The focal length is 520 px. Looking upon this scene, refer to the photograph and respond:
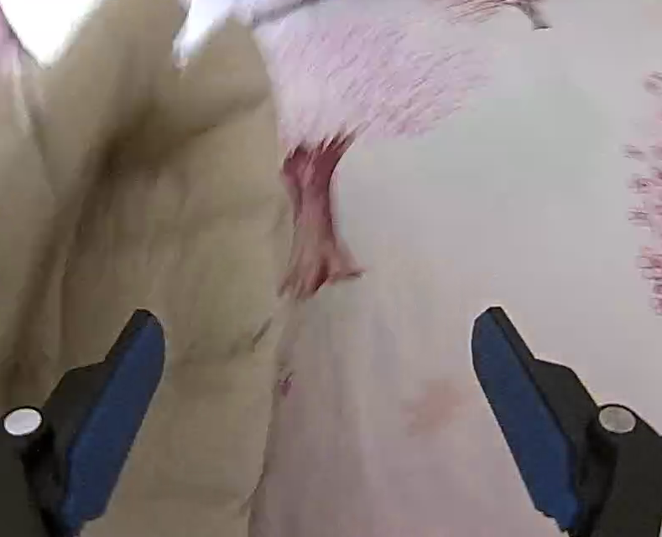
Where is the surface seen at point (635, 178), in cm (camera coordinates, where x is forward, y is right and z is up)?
(19.2, 13.1, 3.4)

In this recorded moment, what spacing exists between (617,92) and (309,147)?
16.6cm

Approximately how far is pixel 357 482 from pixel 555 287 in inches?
3.83

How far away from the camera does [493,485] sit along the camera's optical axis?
14.6cm

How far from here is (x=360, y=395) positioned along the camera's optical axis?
0.581 ft

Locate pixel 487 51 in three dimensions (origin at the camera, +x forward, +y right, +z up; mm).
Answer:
(272, 93, 124)

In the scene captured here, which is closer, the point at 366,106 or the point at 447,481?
the point at 447,481

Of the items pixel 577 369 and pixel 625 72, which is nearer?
pixel 577 369

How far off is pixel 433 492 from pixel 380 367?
0.162 ft

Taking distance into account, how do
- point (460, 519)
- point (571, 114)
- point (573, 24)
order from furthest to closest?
point (573, 24), point (571, 114), point (460, 519)

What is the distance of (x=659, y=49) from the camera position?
0.233m

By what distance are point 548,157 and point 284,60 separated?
0.649ft

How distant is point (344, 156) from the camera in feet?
0.826

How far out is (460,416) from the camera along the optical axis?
16.2 centimetres

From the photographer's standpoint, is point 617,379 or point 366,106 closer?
point 617,379

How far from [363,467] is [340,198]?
123mm

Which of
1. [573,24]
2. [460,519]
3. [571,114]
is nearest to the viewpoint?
[460,519]

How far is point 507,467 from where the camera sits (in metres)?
0.148

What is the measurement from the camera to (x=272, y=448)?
17.5 centimetres

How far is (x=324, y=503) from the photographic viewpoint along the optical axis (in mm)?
157

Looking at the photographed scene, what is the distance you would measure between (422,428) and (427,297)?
5.1 centimetres

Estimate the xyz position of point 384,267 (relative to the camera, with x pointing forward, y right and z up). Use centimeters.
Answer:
(20.6, 2.1, 0.0)

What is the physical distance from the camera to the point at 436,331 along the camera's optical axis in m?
0.183
